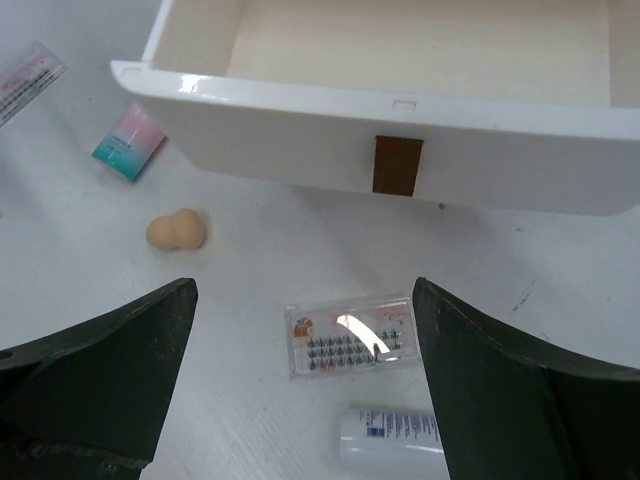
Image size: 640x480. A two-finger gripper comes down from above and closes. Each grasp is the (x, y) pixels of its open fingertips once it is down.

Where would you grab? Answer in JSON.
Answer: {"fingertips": [[146, 262], [217, 210]]}

